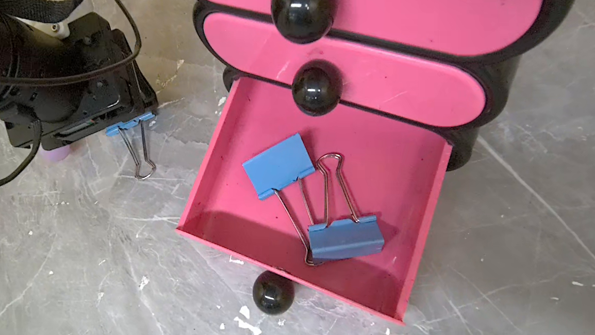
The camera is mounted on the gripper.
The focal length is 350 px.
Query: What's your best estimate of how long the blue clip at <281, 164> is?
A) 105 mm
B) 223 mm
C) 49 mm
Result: C)
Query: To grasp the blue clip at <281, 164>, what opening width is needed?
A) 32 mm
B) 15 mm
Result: A)
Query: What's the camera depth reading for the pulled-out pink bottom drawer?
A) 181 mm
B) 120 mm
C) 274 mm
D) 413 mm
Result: C)
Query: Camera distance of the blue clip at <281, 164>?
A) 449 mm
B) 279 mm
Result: B)
